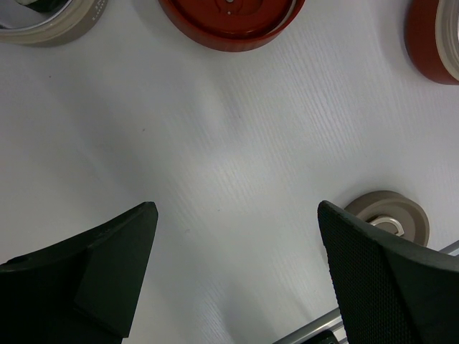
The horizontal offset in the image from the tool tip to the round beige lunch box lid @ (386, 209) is 164 millimetres right.
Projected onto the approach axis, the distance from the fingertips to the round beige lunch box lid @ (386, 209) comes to 84 millimetres.
